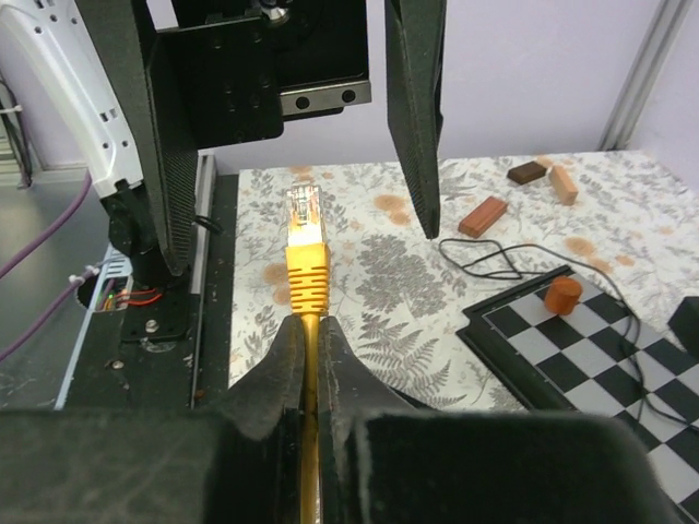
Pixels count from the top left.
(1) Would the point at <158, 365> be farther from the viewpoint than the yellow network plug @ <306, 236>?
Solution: yes
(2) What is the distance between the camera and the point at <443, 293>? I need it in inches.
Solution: 22.7 in
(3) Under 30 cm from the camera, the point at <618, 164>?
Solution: no
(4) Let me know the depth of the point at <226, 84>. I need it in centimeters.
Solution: 18.6 cm
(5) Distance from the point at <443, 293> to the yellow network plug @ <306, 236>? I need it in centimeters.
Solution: 44.8 cm
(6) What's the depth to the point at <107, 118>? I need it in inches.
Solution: 17.2 in
